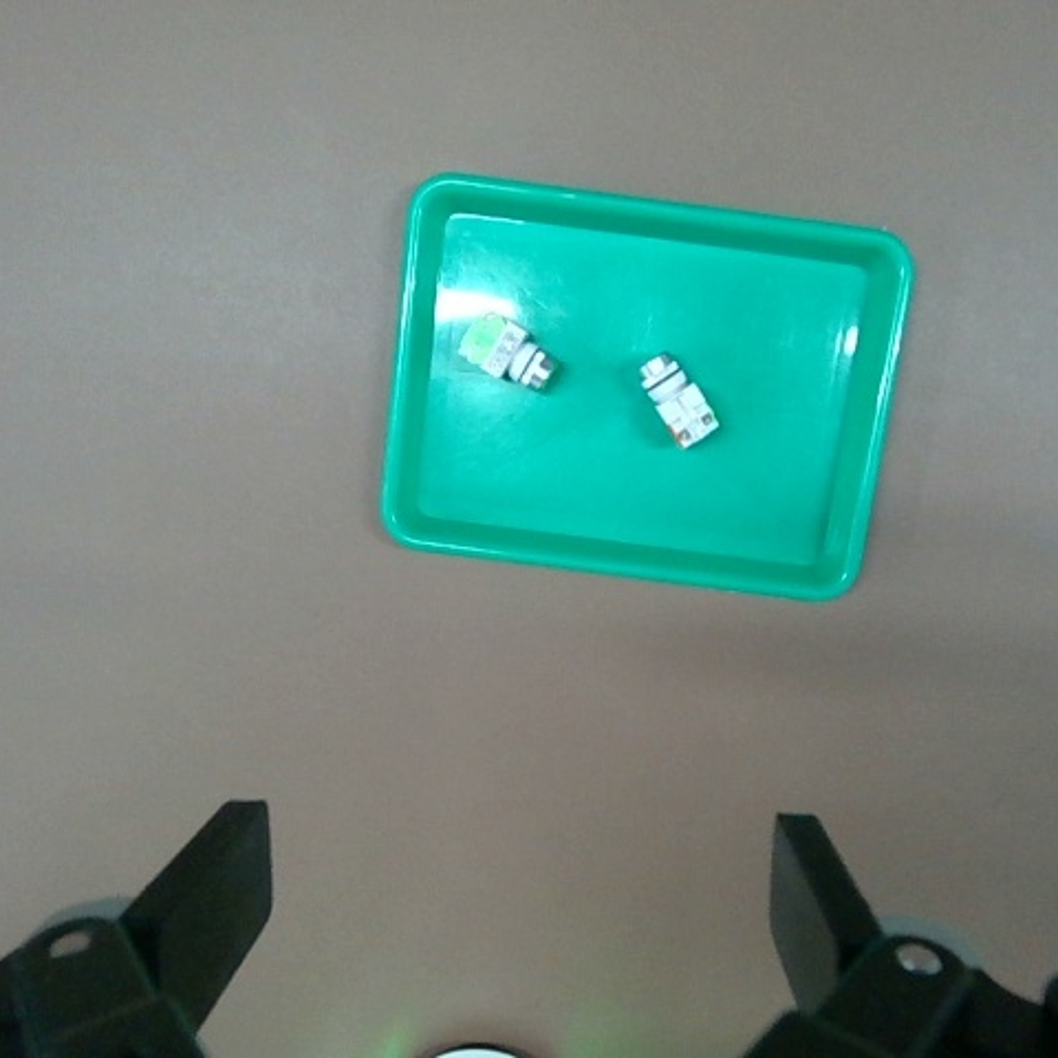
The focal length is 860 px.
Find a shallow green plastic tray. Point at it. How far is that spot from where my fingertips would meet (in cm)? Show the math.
Where the fingertips would meet: pixel (522, 861), depth ≈ 16.4 cm
Shallow green plastic tray: pixel (781, 309), depth ≈ 59.1 cm
Ahead = object depth - fingertip depth = 59.1 - 16.4 = 42.7 cm
Right of the fingertips ≈ 15.3 cm
Down from the fingertips ≈ -22.1 cm
Straight-line distance = sqrt(ahead^2 + right^2 + down^2) = sqrt(42.7^2 + 15.3^2 + (-22.1)^2) = 50.5 cm
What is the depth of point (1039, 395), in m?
0.60
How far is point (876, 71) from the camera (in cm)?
56.4
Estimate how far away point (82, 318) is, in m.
0.60
